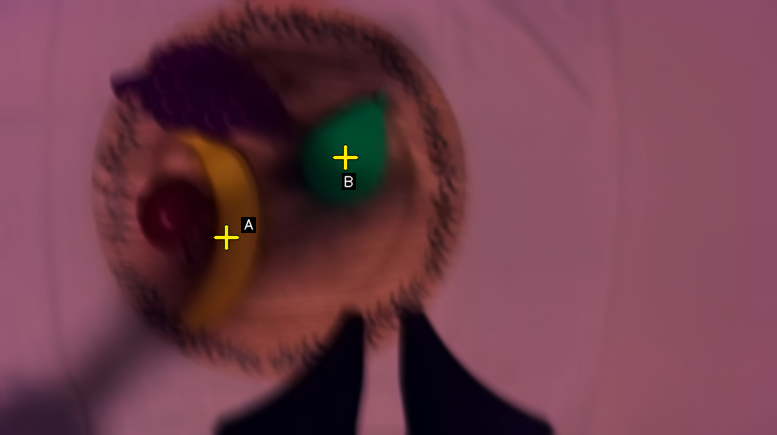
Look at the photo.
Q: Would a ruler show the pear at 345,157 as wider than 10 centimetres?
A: no
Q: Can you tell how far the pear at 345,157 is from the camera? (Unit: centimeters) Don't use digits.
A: thirty-three centimetres
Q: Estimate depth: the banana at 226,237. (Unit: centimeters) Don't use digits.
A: thirty-two centimetres
